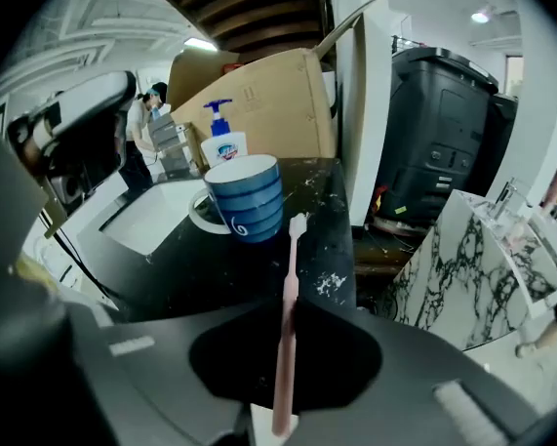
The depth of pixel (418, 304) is 14.9 inches.
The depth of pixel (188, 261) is 7.2 inches.
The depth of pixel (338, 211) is 8.5 inches.
